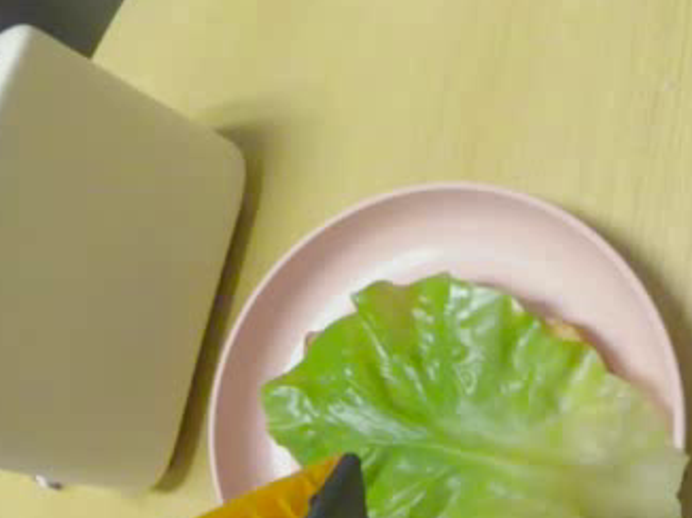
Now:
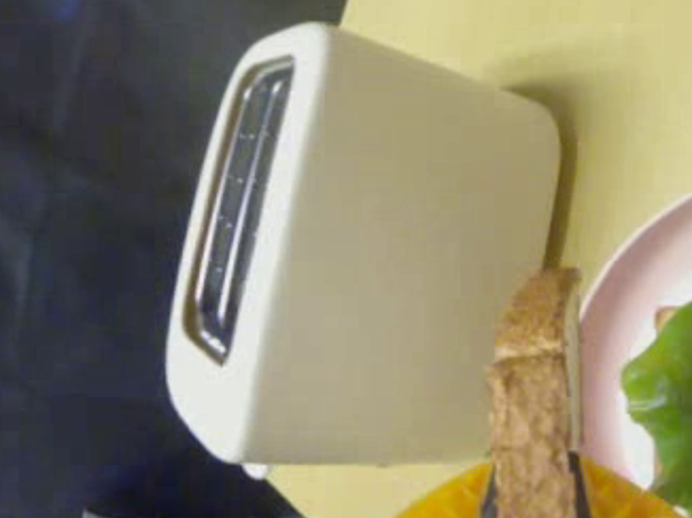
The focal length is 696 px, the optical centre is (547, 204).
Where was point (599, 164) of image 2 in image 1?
[279, 204]
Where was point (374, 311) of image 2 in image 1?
[31, 312]
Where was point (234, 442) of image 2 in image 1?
out of view
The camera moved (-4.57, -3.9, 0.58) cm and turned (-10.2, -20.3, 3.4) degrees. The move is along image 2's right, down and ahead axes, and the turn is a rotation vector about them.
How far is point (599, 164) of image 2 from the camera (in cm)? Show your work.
Same point in image 1: (279, 204)
Lens distortion: too large to triangulate
Estimated depth ≈ 37.1 cm
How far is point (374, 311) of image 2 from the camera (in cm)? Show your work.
Same point in image 1: (31, 312)
Lens distortion: too large to triangulate
Estimated depth ≈ 29.7 cm
